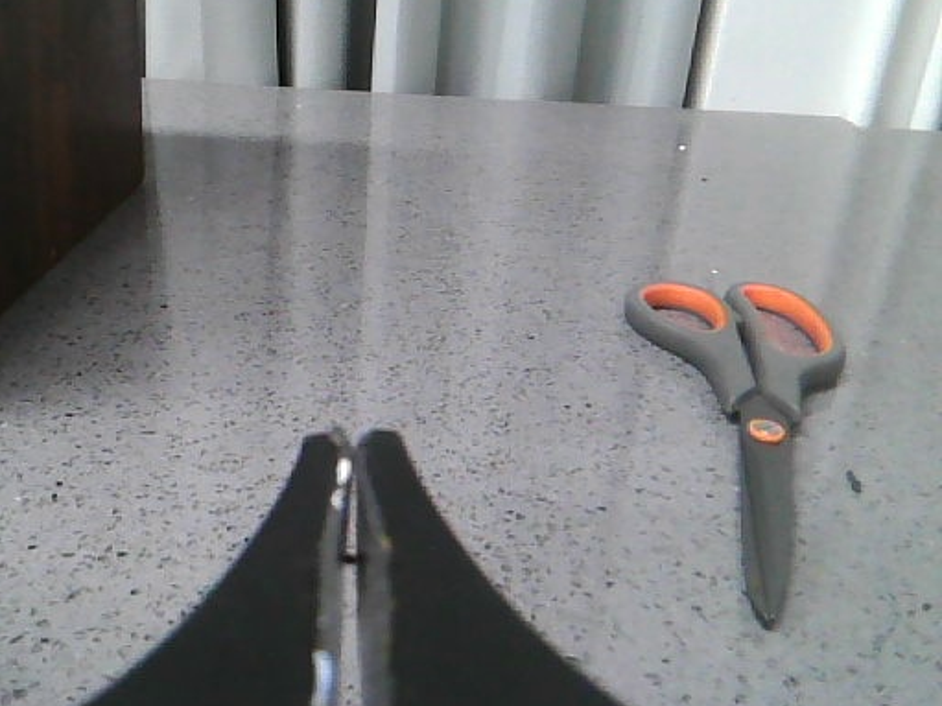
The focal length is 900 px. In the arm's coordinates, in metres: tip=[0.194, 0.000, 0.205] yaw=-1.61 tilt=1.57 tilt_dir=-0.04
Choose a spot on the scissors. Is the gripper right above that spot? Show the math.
Scissors: at (749, 389)
Where the gripper would land: below the picture
Error right in the picture ≈ 0.130 m
Error up in the picture ≈ 0.164 m
Picture right, in the arm's axes = (cos(yaw), sin(yaw)) = (cos(-1.61), sin(-1.61)) = (-0.039, -0.999)
Picture up, in the arm's axes = (-sin(yaw), cos(yaw)) = (0.999, -0.039)
Move = error right × picture right + error up × picture up = 0.130 × (-0.039, -0.999) + 0.164 × (0.999, -0.039) = (0.159, -0.136) m
Target = tip + move = (0.194, 0.000) + (0.159, -0.136) = (0.353, -0.136) m
Distance to move = √(0.159² + (-0.136)²) = 0.209 m
Lined up (within 0.02 m)? 0.209 ≥ 0.02, so no
